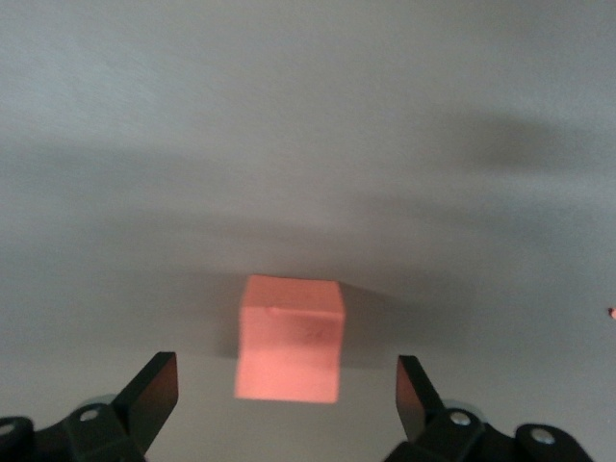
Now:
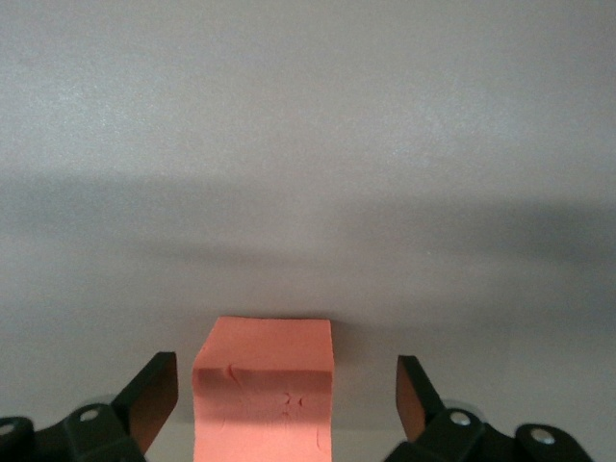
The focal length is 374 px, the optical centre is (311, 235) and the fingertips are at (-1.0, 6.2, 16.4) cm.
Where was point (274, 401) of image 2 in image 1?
[298, 334]
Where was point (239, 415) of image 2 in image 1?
[271, 343]
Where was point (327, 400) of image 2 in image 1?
[339, 337]
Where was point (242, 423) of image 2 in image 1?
[272, 349]
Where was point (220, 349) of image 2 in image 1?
[255, 298]
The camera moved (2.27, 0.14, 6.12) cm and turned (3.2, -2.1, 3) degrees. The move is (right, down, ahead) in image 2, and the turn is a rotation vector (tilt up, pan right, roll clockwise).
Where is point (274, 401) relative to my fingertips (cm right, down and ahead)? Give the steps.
In image 1: (298, 334)
Lens distortion: small
Corrected for the turn = (298, 334) rotated by (-3.2, 2.1, -3) degrees = (317, 357)
Parallax in y = 357 − 401 = -44 px
Pixels from centre = 357 − 235 = 122 px
Depth = (focal length × move down − pixels from centre × move ahead) / parallax = (374 × 0.14 − 122 × 6.12) / (-44) = (52.36 − 746.64) / (-44) = -694.28 / (-44) = 15.8 cm
Right of the camera = (x − centre x) × depth / focal length = (274 − 311) × 15.8 / 374 = -1.6 cm
Down from the camera = (y − centre y) × depth / focal length = (401 − 235) × 15.8 / 374 = 7.0 cm
Offset = (right, down, depth) − fingertips = (-1.6, 7.0, 15.8) − (-1.0, 6.2, 16.4) = (-0.6, 0.8, -0.6) cm
Between the fingers? yes
